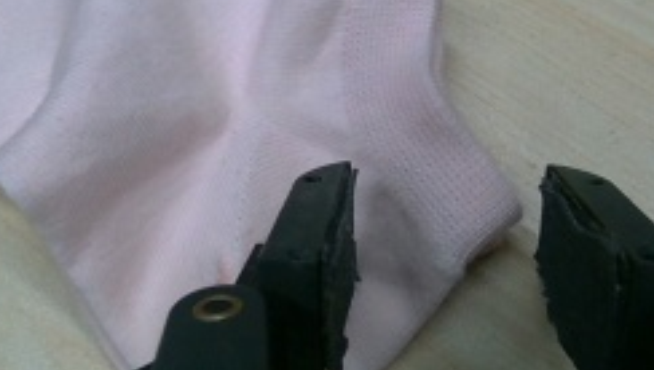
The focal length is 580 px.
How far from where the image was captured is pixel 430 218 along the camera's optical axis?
0.107m

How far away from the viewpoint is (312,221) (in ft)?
0.248

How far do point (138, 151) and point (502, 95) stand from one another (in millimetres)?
77

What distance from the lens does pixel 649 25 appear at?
4.90 inches

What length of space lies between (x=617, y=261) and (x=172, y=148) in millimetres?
89

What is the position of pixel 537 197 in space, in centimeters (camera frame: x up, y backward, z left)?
(-0.2, -11.4, -4.3)

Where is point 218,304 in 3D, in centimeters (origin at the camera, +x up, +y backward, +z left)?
(-1.3, -6.7, 1.2)

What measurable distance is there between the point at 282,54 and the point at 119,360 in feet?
0.220

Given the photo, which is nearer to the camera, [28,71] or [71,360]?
[71,360]

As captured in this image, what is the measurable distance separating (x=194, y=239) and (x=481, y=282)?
0.056m

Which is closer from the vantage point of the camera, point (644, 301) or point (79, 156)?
point (644, 301)

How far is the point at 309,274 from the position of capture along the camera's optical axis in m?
0.067

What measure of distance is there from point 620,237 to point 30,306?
110 millimetres

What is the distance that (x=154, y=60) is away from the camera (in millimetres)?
127

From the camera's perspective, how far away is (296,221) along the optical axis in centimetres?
7.6

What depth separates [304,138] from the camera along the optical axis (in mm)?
113

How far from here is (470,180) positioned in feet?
0.345

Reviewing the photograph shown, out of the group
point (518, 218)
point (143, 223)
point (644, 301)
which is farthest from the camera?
point (143, 223)

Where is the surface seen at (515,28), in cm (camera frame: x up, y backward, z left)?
(3.6, -13.0, -4.4)

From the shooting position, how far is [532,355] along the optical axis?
103 mm

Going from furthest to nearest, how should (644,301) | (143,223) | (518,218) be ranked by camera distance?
(143,223) > (518,218) > (644,301)

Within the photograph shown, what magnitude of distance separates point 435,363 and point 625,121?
0.064 meters

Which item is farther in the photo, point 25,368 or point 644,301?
point 25,368
